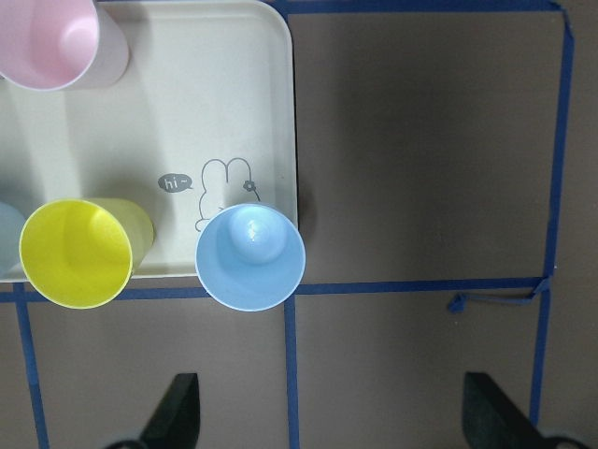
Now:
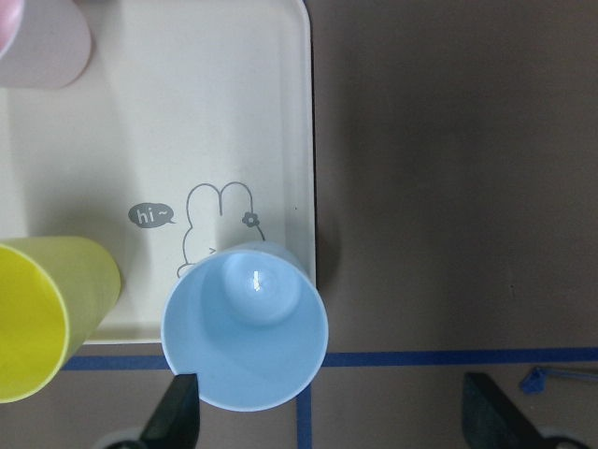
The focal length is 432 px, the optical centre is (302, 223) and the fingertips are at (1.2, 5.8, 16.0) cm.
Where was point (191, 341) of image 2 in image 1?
[210, 268]
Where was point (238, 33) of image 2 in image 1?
[239, 48]
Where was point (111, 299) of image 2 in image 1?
[148, 245]
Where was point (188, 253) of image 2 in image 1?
[203, 211]
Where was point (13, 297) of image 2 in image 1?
[80, 241]
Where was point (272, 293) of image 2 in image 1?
[266, 240]
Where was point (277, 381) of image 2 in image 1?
[269, 294]
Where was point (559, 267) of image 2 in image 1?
[475, 220]
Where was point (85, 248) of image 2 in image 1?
[130, 206]
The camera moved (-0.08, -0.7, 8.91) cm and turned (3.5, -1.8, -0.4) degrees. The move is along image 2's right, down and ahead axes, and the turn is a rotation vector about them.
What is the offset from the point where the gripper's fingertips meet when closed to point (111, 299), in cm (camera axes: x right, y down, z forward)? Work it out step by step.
In image 1: (148, 245)
Lens distortion: small
With the camera's turn undone = (148, 245) rotated by (-3.5, 1.8, 0.4) degrees = (162, 270)
Disparity in x = 162 - 111 = 51 px
Pixels from centre = 162 - 302 = -140 px
Depth = (focal length × move right - pixels from centre × move ahead) / disparity = (432 × (-0.08) - (-140) × 8.91) / 51 = (-34.56 - (-1247.4)) / 51 = 1212.84 / 51 = 23.8 cm
Right of the camera = (x - centre x) × depth / focal length = (111 - 302) × 23.8 / 432 = -10.5 cm
Down from the camera = (y - centre y) × depth / focal length = (299 - 223) × 23.8 / 432 = 4.2 cm
From the fingertips = (right, down, depth) - fingertips = (-10.5, 4.2, 23.8) - (1.2, 5.8, 16.0) = (-11.7, -1.6, 7.8) cm
Between the fingers? no
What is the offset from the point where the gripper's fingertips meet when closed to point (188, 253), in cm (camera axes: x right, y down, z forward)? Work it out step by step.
In image 1: (203, 211)
Lens distortion: small
With the camera's turn undone = (203, 211) rotated by (-3.5, 1.8, 0.4) degrees = (217, 237)
Disparity in x = 217 - 188 = 29 px
Pixels from centre = 217 - 302 = -85 px
Depth = (focal length × move right - pixels from centre × move ahead) / disparity = (432 × (-0.08) - (-85) × 8.91) / 29 = (-34.56 - (-757.35)) / 29 = 722.79 / 29 = 24.9 cm
Right of the camera = (x - centre x) × depth / focal length = (188 - 302) × 24.9 / 432 = -6.6 cm
Down from the camera = (y - centre y) × depth / focal length = (253 - 223) × 24.9 / 432 = 1.7 cm
From the fingertips = (right, down, depth) - fingertips = (-6.6, 1.7, 24.9) - (1.2, 5.8, 16.0) = (-7.8, -4.1, 8.9) cm
Between the fingers? no
